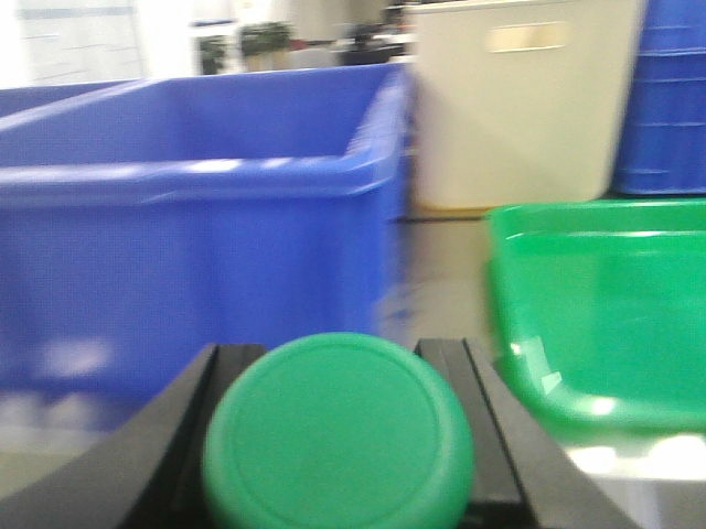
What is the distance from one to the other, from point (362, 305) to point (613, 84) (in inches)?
16.68

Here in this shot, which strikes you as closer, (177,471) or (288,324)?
(177,471)

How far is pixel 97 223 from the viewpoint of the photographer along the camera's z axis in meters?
0.311

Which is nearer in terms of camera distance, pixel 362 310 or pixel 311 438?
pixel 311 438

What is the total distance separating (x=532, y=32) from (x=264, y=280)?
41.5 centimetres

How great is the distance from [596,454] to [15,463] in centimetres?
34.1

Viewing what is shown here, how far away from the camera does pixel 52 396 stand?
15.00 inches

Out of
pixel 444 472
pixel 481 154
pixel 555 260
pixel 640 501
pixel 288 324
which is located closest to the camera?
pixel 444 472

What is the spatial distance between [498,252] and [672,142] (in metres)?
0.303

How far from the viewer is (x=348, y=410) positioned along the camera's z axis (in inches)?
3.12

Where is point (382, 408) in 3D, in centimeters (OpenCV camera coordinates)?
(0.6, 2.5, 8.0)

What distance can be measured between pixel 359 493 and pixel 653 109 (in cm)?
66.5

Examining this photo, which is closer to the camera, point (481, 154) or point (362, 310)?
point (362, 310)

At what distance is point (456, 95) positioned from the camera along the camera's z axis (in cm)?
59.7

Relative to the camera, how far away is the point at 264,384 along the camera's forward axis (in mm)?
84

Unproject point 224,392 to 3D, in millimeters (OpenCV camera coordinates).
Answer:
(-21, 28, 99)

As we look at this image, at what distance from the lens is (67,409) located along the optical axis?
1.217ft

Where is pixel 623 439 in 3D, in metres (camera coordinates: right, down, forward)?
(0.155, 0.109, 0.297)

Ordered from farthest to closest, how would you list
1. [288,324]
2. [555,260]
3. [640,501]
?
1. [555,260]
2. [288,324]
3. [640,501]

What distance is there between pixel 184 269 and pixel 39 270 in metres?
0.091

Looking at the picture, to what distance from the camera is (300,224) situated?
302 millimetres

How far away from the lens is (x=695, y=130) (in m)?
0.606

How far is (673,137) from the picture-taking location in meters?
0.612
